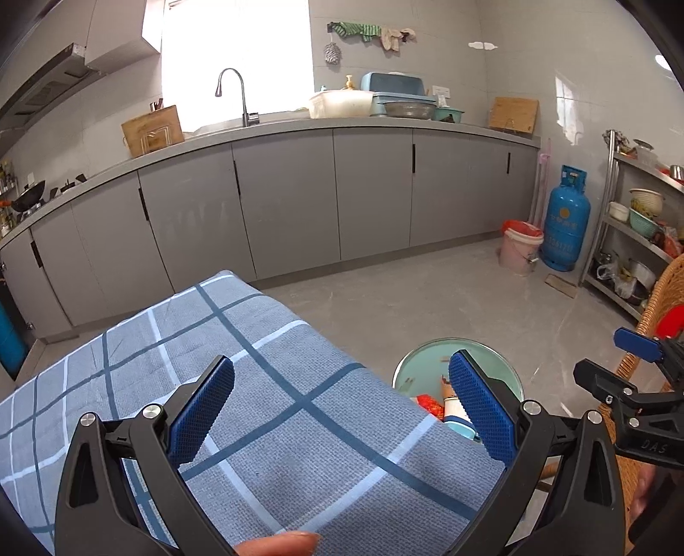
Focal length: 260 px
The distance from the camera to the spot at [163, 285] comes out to 1063 millimeters.
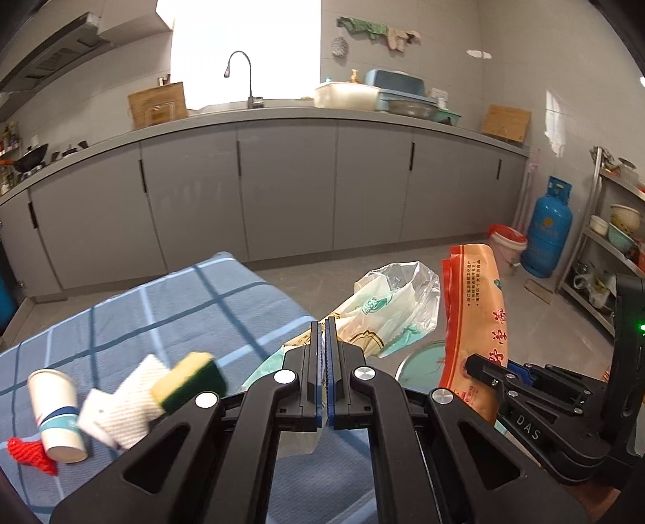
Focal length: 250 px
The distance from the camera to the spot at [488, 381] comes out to 134 millimeters.
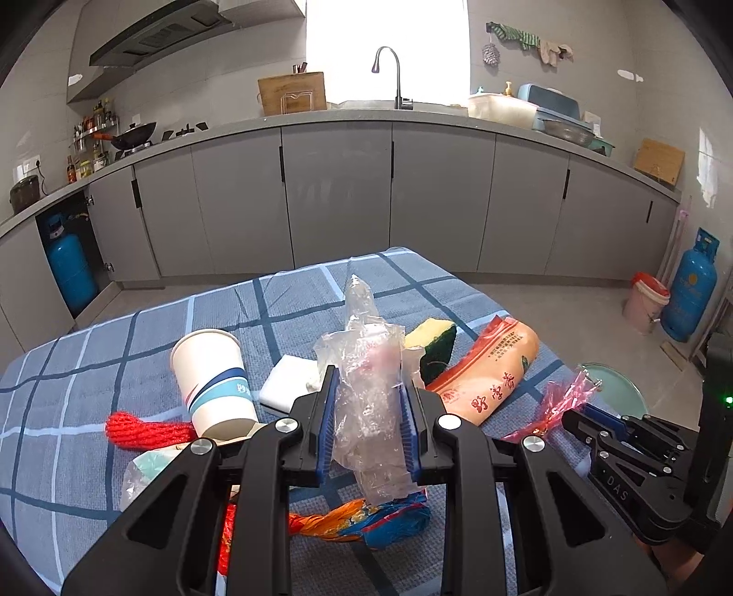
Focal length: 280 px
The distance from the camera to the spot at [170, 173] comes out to 971 millimeters.
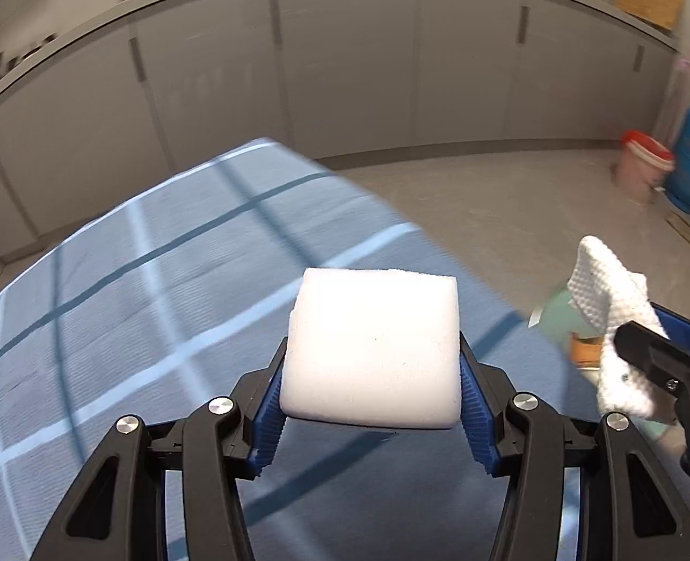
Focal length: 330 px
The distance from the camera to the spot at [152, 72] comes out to 717 millimeters.
